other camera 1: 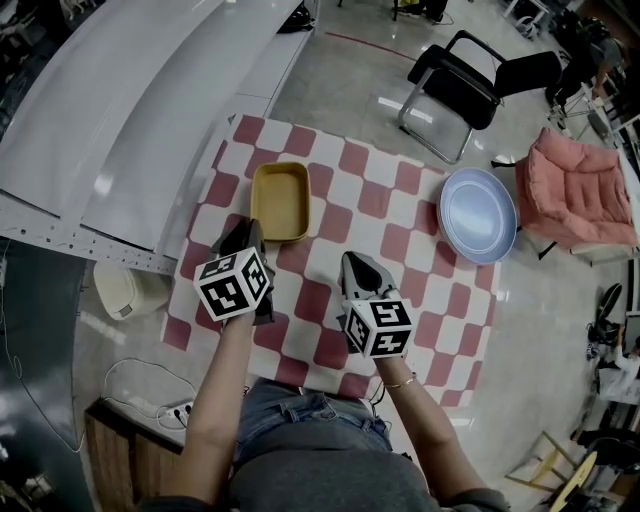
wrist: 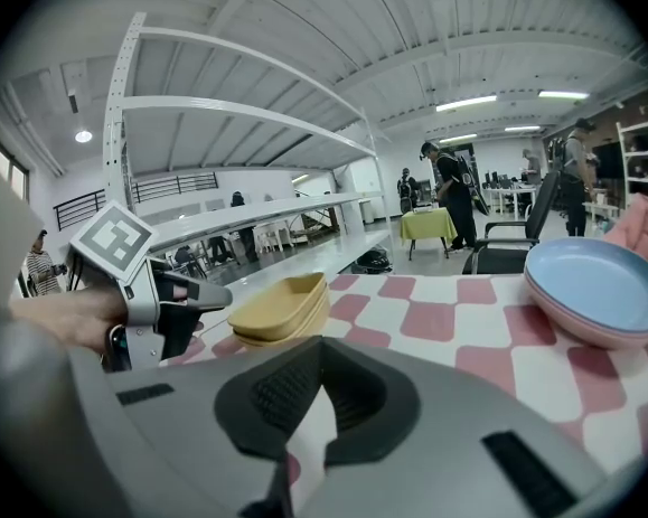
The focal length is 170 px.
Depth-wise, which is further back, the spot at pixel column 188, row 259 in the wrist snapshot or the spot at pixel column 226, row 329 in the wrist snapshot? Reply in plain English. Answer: From the camera's viewpoint, the farther of the spot at pixel column 188, row 259 in the wrist snapshot and the spot at pixel column 226, row 329 in the wrist snapshot is the spot at pixel column 188, row 259 in the wrist snapshot.
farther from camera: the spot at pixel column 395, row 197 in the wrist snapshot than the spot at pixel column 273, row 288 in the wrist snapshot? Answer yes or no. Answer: yes
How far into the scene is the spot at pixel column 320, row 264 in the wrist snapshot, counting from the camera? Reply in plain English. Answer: Relative to the camera, the spot at pixel column 320, row 264 in the wrist snapshot sits at a depth of 40.5in.
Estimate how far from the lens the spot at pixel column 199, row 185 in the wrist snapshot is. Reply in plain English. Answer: The estimated depth of the spot at pixel column 199, row 185 in the wrist snapshot from the camera is 187.6in.
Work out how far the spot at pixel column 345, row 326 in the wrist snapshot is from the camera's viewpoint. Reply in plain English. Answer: Along the camera's viewing axis, the spot at pixel column 345, row 326 in the wrist snapshot is 10.1in out.
